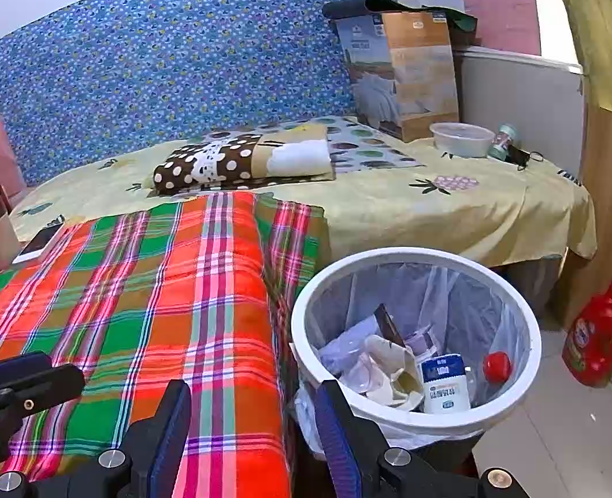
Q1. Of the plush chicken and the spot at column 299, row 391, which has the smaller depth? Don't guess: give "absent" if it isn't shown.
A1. absent

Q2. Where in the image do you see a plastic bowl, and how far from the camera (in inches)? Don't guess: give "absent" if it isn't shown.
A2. column 459, row 137, 41.4 inches

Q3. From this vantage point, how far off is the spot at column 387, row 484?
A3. 2.7 inches

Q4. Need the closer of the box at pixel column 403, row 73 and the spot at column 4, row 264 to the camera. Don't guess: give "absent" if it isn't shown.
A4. The spot at column 4, row 264

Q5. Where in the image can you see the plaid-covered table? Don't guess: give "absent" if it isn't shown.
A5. column 152, row 313

